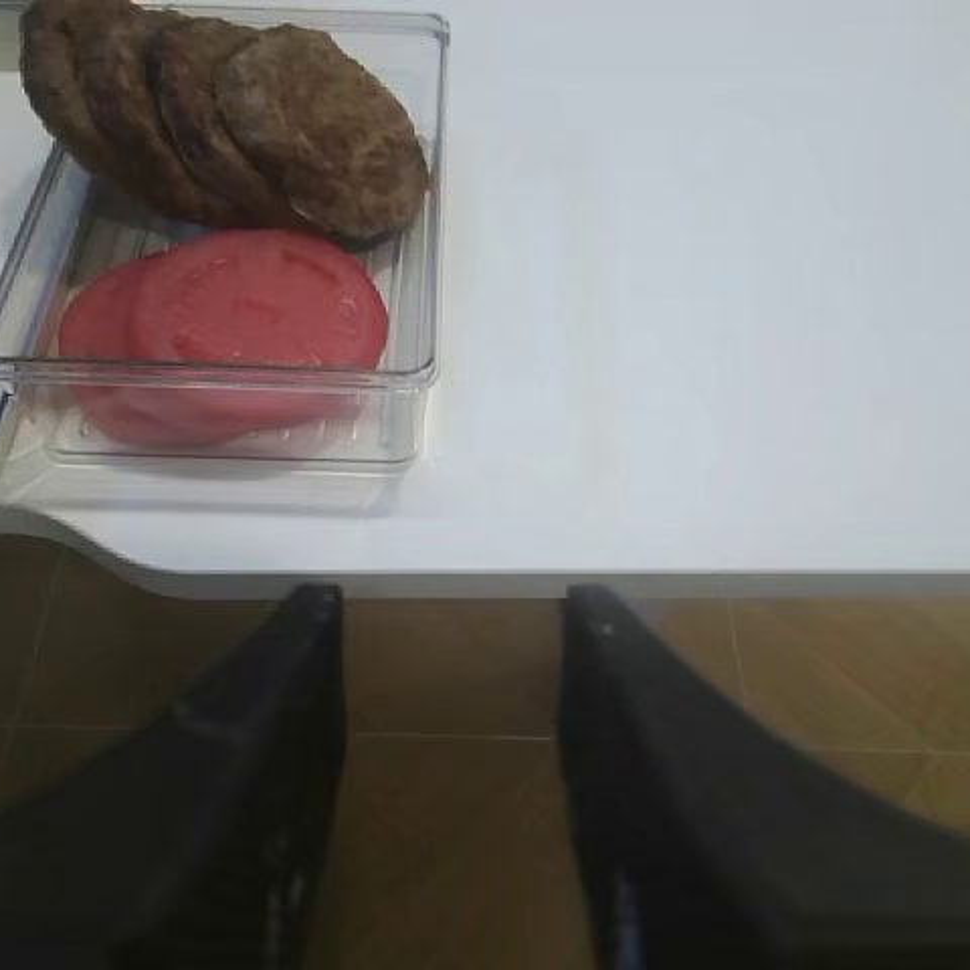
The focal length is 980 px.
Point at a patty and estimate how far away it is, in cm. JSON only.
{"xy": [306, 112], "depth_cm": 35.7}
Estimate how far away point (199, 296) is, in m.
0.328
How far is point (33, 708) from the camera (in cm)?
110.1
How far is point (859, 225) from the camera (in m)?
0.409
